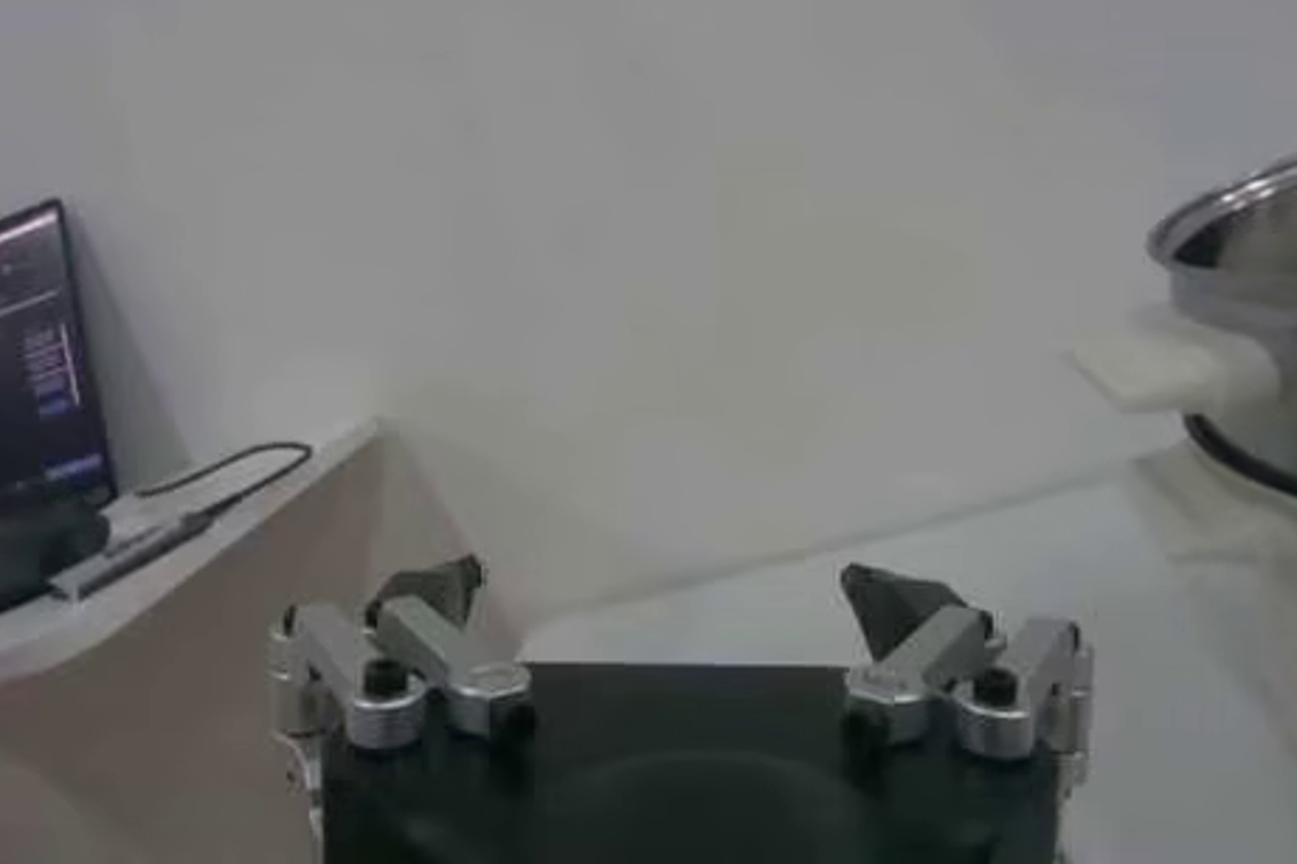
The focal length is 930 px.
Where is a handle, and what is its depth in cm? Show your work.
Position in the image: (1177, 367)
Edge pixels: (1070, 358), (1270, 358)
Span in pixels = 1270 - 1070 = 200 px
Real span ~ 6.6 cm
Depth = focal length * real span / span in pixels = 930 * 6.6 / 200 = 30.7 cm
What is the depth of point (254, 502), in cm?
54.1
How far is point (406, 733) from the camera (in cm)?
14.5
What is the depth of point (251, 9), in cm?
68.3
